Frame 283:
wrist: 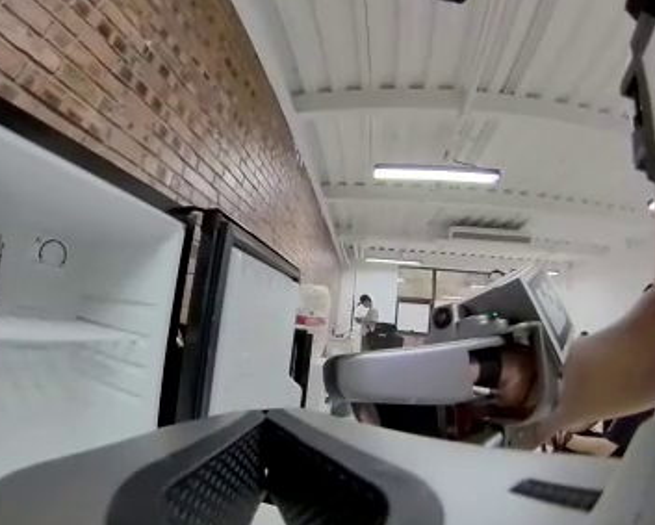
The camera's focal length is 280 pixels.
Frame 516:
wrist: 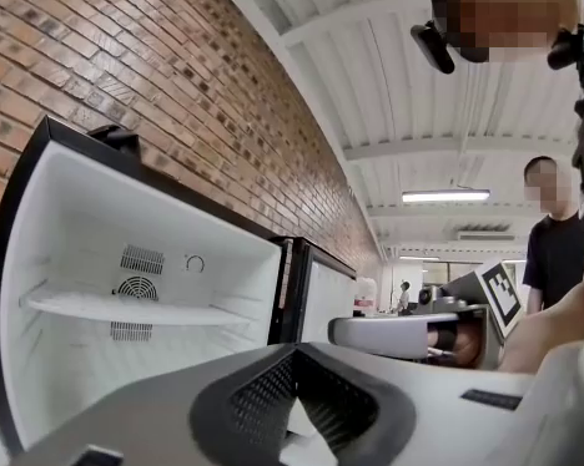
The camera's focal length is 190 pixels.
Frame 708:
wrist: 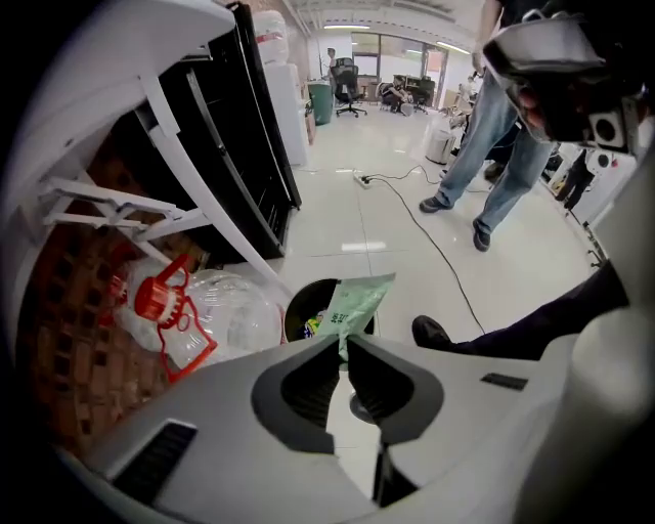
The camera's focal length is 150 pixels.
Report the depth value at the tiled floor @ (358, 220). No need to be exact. 81 cm
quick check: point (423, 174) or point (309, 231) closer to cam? point (309, 231)
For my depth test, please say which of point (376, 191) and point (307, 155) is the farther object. point (307, 155)
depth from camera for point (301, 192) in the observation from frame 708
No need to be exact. 96 cm
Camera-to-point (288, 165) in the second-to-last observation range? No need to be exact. 110 cm
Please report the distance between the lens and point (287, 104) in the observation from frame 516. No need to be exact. 110 cm
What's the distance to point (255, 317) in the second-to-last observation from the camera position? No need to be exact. 35 cm
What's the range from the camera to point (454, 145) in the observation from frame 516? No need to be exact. 175 cm
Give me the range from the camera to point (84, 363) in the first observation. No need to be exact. 30 cm
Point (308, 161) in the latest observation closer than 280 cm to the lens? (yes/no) yes
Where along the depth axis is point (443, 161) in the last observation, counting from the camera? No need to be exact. 123 cm
